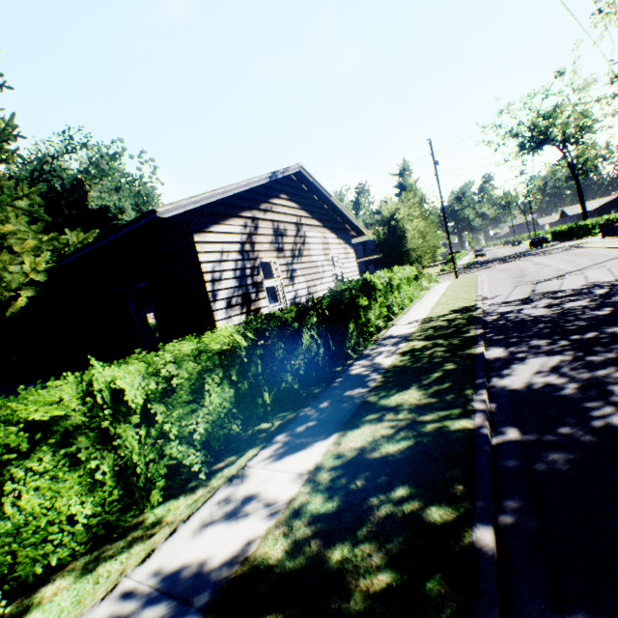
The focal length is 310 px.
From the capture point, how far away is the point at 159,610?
2.66 meters

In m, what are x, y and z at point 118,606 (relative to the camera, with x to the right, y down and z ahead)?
(-1.72, 2.69, 2.79)

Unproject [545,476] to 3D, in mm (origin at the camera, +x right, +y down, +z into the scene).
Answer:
(2503, 1776, 3275)

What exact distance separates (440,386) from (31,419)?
6.01m

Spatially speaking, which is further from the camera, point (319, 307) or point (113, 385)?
point (319, 307)

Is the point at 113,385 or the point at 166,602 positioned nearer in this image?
the point at 166,602

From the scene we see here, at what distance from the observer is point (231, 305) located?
772cm

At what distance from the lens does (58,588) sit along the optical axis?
328cm

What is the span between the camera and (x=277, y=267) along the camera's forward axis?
9.73 m

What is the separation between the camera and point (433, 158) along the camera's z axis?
1022 inches

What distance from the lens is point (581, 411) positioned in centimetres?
423

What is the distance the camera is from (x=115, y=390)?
13.1ft

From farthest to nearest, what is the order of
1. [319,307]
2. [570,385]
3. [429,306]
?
1. [429,306]
2. [319,307]
3. [570,385]

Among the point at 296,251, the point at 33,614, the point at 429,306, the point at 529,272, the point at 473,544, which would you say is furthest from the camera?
the point at 529,272

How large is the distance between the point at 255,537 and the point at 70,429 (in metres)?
2.34

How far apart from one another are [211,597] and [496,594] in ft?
7.46

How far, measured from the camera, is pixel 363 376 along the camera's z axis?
7418 millimetres

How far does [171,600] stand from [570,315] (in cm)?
1081

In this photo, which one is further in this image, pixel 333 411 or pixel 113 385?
pixel 333 411

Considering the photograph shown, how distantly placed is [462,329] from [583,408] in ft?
17.6

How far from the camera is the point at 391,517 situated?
307 cm

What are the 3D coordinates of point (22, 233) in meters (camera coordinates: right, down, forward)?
(-7.76, -2.05, 8.38)

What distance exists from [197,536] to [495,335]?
8392 mm
